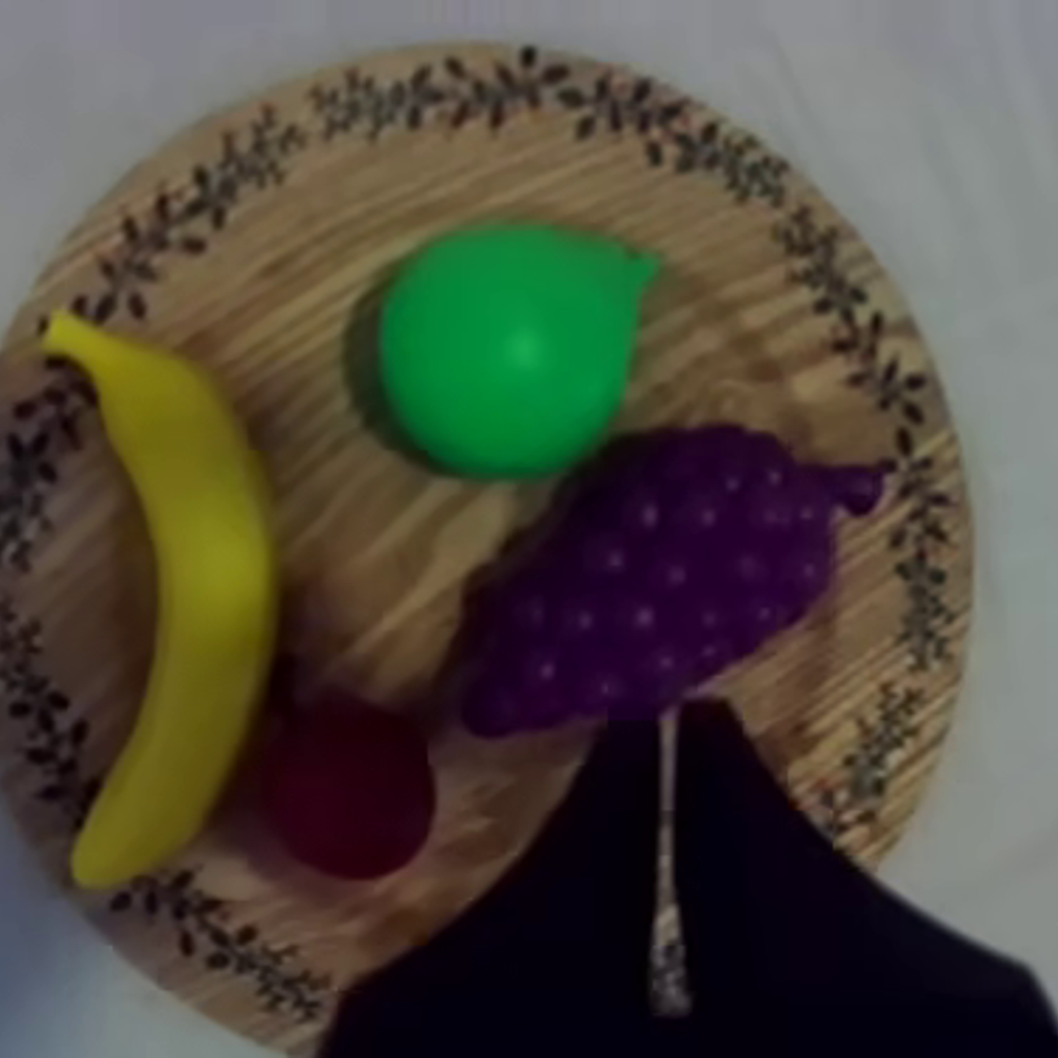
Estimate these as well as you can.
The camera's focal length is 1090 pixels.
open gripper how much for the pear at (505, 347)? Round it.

approximately 7 centimeters

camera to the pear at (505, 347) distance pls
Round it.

approximately 27 centimeters

